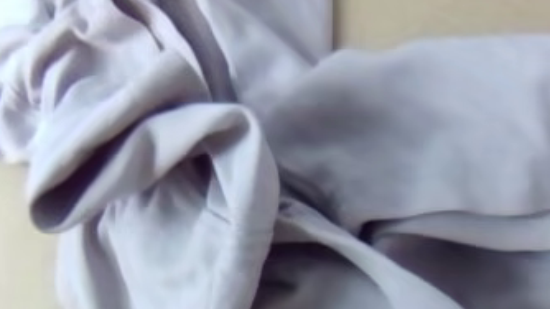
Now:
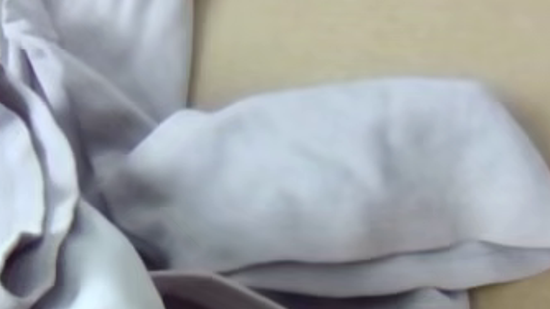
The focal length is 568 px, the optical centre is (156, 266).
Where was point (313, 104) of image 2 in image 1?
[479, 55]
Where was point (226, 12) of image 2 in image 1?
out of view
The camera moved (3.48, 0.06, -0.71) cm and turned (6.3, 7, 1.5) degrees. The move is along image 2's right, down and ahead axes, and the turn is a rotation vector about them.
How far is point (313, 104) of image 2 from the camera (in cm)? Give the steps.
Same point in image 1: (479, 55)
Lens distortion: too large to triangulate
Depth by eye ≈ 19.7 cm
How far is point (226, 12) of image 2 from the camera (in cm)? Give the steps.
Same point in image 1: out of view, so can't triangulate
Depth by eye ≈ 28.9 cm
